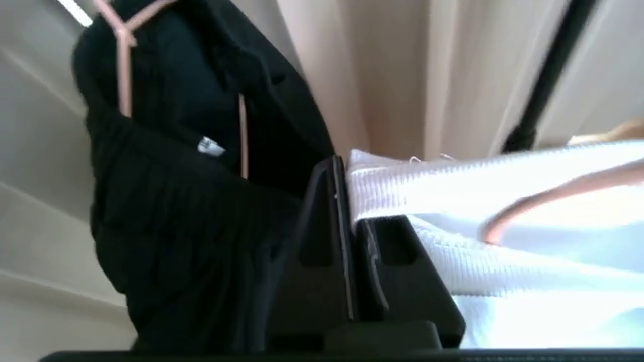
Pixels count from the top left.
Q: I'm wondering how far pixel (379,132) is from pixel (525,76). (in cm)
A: 32.5
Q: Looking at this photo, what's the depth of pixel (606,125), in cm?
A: 91.4
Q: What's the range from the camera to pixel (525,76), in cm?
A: 68.2
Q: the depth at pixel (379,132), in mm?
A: 726
